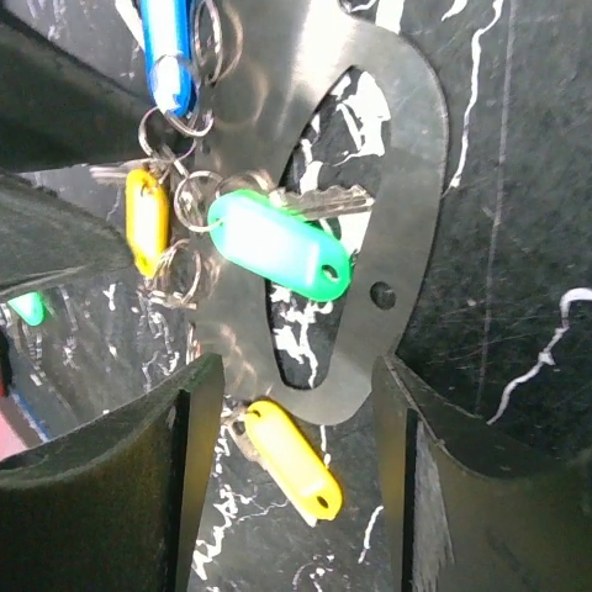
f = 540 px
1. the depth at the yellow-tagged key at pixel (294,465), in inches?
7.5 inches.
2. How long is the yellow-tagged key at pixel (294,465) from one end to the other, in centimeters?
5.0 centimeters.
